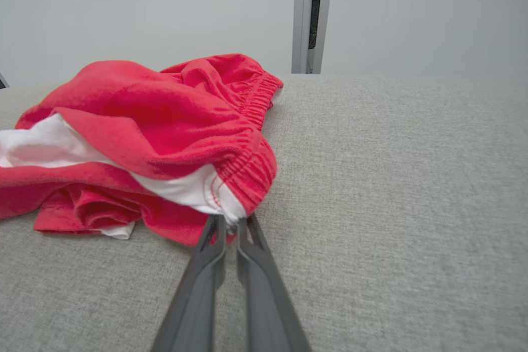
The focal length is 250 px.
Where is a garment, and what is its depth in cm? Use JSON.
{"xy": [155, 123], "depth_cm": 11.7}
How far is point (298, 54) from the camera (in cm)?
56.2
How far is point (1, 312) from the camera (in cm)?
12.2
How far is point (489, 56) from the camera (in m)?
0.459
